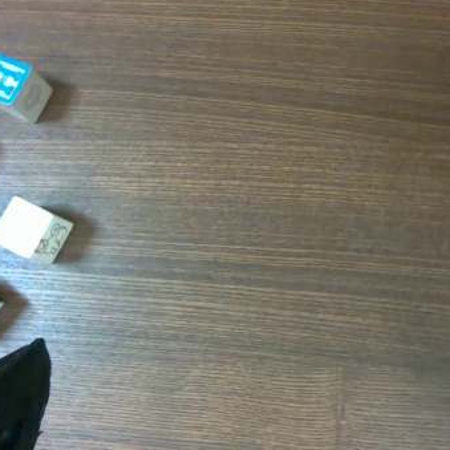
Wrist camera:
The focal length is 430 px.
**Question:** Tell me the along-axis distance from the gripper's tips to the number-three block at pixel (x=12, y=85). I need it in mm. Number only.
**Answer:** 220

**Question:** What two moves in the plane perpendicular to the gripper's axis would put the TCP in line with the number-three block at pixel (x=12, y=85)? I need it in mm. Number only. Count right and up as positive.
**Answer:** [-164, 28]

